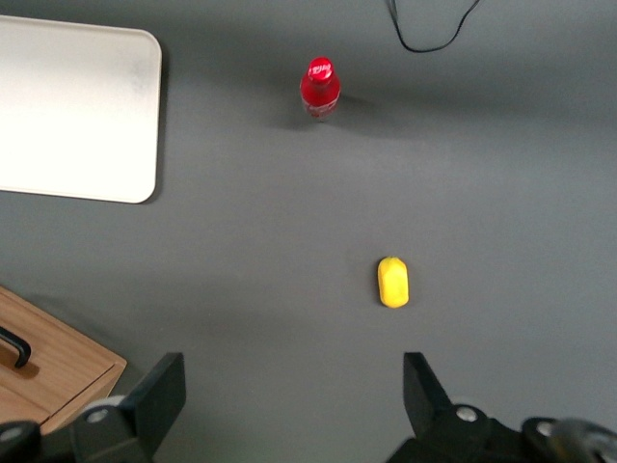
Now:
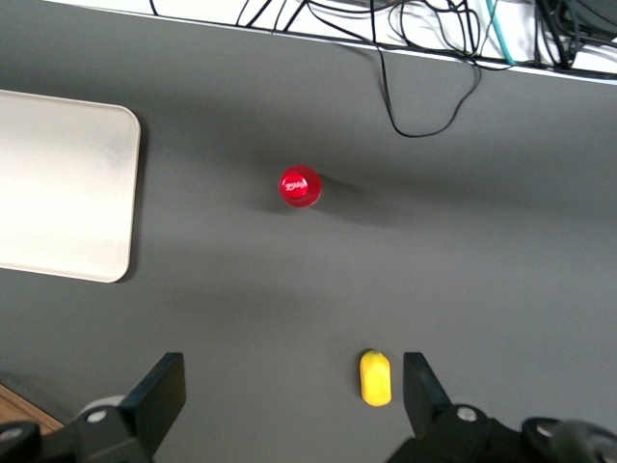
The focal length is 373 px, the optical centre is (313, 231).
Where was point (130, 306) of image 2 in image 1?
[157, 226]
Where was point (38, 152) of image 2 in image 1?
[62, 80]
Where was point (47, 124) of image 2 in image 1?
[70, 52]
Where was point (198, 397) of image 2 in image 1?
[225, 312]
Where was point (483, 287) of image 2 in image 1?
[490, 194]
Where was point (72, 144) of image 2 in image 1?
[96, 71]
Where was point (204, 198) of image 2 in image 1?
[225, 118]
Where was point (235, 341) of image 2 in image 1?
[259, 256]
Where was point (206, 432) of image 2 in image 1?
[235, 345]
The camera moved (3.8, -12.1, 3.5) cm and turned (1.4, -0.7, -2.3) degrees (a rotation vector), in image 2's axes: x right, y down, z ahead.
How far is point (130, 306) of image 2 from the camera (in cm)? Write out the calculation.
Same point in image 1: (157, 226)
Lens distortion: small
With the camera's turn undone = (157, 226) rotated by (-1.4, 0.7, 2.3) degrees = (163, 229)
Disparity in y = 229 - 306 = -77 px
Pixels from centre = 229 - 231 = -2 px
Depth = (focal length · move down - pixels from centre · move ahead) / disparity = (373 · (-12.1) - (-2) · 3.5) / (-77) = (-4513.3 - (-7)) / (-77) = -4506.3 / (-77) = 58.5 cm
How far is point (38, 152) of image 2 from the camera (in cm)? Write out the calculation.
Same point in image 1: (62, 80)
Lens distortion: small
With the camera's turn undone = (62, 80) rotated by (-1.4, 0.7, 2.3) degrees = (77, 82)
Disparity in y = 82 - 152 = -70 px
Pixels from centre = 82 - 231 = -149 px
Depth = (focal length · move down - pixels from centre · move ahead) / disparity = (373 · (-12.1) - (-149) · 3.5) / (-70) = (-4513.3 - (-521.5)) / (-70) = -3991.8 / (-70) = 57.0 cm
